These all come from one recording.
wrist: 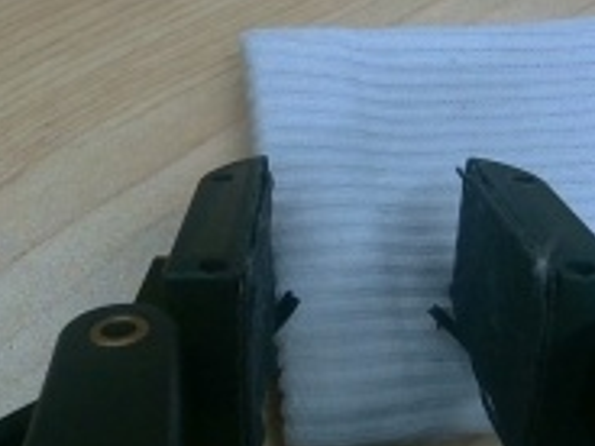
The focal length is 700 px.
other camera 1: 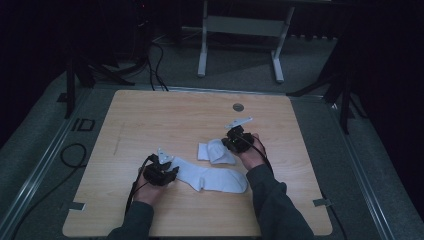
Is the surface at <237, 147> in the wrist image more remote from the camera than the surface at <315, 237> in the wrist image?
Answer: yes
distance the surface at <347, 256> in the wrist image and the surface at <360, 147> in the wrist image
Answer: 17 mm
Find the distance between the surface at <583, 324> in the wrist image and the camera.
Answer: 71 mm
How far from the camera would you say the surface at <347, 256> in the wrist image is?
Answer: 95 mm
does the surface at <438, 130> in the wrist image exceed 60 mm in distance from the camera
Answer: yes
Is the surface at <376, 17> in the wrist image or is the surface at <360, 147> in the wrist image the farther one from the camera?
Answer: the surface at <376, 17> in the wrist image
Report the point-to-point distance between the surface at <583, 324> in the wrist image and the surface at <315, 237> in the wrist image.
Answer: 38 mm
